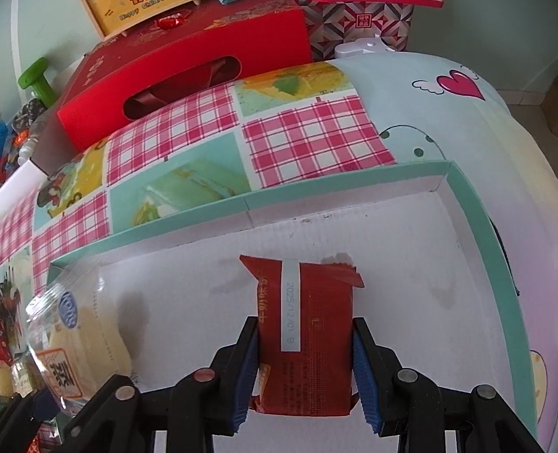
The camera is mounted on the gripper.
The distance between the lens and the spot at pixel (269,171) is 0.181m.
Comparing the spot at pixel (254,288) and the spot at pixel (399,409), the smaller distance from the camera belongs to the spot at pixel (399,409).
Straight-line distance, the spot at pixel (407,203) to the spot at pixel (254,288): 0.102m.
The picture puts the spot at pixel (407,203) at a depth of 0.150m.
